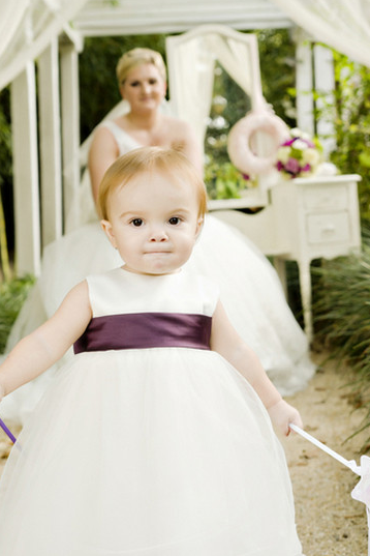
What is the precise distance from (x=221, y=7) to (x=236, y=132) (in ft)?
7.49

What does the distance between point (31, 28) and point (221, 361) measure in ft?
10.1

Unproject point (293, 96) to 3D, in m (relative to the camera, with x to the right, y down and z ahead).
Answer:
(1.24, -2.08, 9.25)

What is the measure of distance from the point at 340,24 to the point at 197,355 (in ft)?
10.4

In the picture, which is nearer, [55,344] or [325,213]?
[55,344]

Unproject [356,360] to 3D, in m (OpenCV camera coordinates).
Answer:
(0.92, 0.44, 4.44)

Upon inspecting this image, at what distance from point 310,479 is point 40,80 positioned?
5.87m

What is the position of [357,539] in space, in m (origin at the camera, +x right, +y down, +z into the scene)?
(0.50, 0.75, 2.41)

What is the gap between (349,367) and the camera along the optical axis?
448 centimetres

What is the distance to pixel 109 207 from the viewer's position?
176cm

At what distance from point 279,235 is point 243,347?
4191mm

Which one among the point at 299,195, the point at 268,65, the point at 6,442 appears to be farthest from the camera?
the point at 268,65

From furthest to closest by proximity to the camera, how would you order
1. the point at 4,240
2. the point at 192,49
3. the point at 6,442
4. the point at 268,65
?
1. the point at 268,65
2. the point at 4,240
3. the point at 192,49
4. the point at 6,442

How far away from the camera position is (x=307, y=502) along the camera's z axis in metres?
2.70

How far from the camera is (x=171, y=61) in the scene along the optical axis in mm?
6840

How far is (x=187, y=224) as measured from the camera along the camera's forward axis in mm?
1729

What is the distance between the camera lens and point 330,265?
5521mm

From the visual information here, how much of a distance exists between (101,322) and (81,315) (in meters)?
0.05

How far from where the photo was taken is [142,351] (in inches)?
65.4

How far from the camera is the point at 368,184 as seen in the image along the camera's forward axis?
6733 millimetres

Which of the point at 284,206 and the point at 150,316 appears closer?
the point at 150,316

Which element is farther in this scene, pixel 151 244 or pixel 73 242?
pixel 73 242

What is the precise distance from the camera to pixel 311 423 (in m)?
3.56
